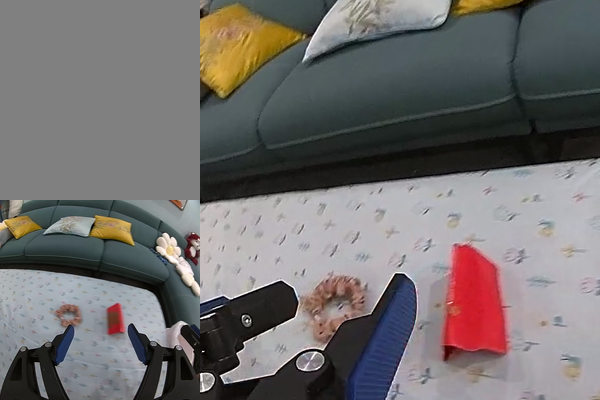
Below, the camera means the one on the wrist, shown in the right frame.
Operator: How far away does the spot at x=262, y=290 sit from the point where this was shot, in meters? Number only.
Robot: 0.179
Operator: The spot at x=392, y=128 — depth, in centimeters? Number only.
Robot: 88.9
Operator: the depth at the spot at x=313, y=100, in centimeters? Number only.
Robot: 95.6
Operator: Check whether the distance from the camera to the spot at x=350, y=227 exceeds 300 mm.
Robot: yes
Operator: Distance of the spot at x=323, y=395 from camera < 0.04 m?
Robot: no
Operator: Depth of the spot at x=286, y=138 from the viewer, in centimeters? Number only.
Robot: 102.5
